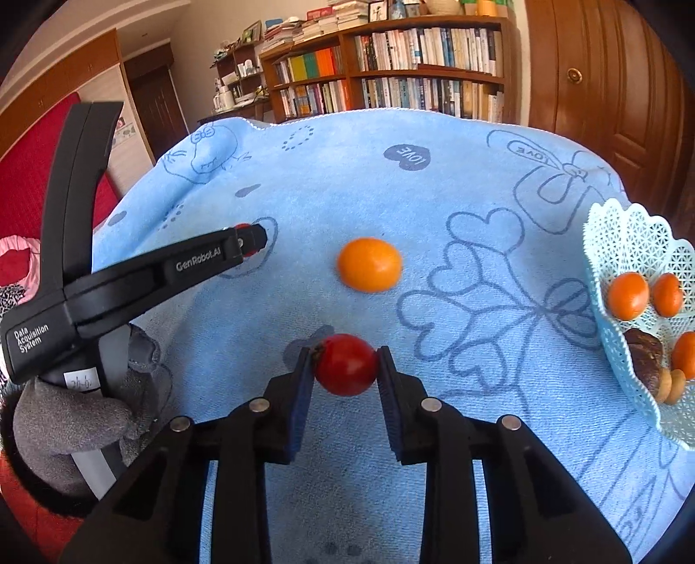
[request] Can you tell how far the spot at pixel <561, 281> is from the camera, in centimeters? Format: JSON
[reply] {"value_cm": 15.6}
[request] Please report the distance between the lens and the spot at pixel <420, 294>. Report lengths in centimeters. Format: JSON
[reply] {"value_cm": 17.3}
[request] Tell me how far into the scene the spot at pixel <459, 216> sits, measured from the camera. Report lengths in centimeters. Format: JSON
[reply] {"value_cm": 21.6}
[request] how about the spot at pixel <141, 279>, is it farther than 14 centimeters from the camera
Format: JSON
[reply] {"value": false}
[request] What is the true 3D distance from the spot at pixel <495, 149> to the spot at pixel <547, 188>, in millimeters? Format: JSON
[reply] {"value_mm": 122}
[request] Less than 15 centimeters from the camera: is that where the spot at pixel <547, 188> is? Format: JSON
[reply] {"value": false}
